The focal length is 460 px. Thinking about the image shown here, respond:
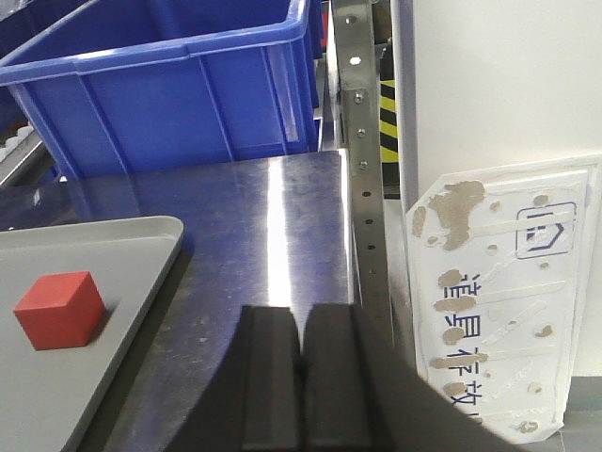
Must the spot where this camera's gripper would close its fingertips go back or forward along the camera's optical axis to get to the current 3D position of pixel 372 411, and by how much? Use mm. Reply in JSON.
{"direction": "back", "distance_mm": 38}

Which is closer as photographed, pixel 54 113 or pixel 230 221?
pixel 230 221

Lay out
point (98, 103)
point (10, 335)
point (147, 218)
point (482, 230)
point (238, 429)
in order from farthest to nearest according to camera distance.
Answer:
point (482, 230) → point (98, 103) → point (147, 218) → point (10, 335) → point (238, 429)

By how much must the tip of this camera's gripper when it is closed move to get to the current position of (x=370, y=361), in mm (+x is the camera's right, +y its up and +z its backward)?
(14, 0, 30)

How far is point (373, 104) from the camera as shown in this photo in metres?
0.658

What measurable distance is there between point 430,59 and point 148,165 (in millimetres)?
442

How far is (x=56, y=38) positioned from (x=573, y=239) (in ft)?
2.814

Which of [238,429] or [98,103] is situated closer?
[238,429]

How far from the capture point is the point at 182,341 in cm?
30.4

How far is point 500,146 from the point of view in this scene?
753 mm

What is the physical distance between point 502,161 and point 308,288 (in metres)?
0.562

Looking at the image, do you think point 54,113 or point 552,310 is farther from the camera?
point 552,310

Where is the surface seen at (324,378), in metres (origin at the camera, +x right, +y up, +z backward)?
(0.005, -0.033, -0.090)

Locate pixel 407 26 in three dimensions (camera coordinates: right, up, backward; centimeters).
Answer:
(16.2, 27.2, -69.7)

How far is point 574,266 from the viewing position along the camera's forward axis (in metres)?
0.832

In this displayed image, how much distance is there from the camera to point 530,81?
27.60 inches

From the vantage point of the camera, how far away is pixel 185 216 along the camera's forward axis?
1.492ft

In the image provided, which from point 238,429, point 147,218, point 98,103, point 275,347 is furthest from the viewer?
point 98,103

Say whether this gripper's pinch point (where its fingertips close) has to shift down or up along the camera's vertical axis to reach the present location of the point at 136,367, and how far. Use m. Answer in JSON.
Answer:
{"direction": "down", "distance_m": 0.070}

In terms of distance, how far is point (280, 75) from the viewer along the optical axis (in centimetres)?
50.6

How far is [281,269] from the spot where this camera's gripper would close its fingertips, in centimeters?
23.4

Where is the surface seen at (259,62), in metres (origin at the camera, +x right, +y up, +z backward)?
(-0.043, 0.155, -0.494)

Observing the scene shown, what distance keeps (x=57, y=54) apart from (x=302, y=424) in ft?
2.151

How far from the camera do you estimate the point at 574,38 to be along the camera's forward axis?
0.667 meters

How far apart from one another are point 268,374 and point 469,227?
77.4 centimetres

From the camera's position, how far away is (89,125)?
0.548m

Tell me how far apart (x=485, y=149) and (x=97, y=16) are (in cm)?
64.7
